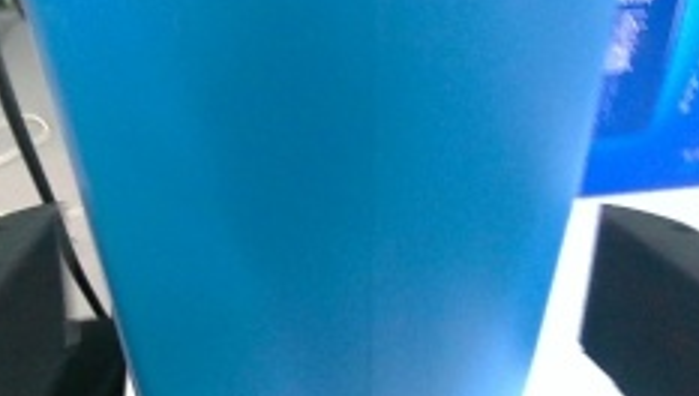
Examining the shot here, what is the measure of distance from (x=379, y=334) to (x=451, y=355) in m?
0.010

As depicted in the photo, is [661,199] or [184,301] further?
[661,199]

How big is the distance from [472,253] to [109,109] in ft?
0.117

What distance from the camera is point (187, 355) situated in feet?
0.208

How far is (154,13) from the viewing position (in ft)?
0.145

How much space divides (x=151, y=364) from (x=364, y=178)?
0.097ft

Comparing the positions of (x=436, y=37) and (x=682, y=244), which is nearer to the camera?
(x=436, y=37)

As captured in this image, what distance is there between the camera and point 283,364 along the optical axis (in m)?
0.065

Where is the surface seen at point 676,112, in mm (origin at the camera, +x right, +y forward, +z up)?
(183, 397, 49)

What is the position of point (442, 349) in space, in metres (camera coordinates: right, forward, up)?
(0.009, 0.070, -0.016)

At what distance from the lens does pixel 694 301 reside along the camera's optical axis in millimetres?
100

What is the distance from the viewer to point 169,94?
48 millimetres

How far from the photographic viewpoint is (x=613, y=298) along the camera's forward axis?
120 mm

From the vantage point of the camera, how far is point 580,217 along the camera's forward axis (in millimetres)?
415

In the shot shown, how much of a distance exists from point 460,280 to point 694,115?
0.386 m

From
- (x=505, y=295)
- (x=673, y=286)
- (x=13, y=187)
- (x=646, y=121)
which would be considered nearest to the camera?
(x=505, y=295)

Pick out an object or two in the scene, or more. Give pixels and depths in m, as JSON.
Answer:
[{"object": "bottle", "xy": [319, 175], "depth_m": 0.054}]

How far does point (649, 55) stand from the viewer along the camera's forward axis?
0.368m
